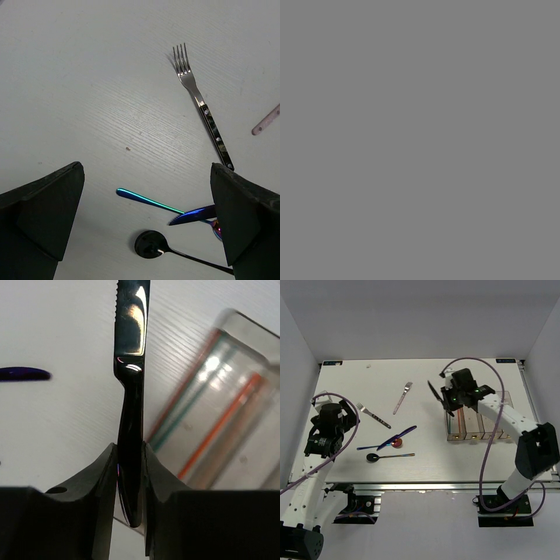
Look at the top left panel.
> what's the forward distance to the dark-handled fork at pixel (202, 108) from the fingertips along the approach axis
Looks like 0.186 m.
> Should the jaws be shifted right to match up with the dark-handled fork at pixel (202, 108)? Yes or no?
yes
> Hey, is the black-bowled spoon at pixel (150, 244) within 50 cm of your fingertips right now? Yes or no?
yes
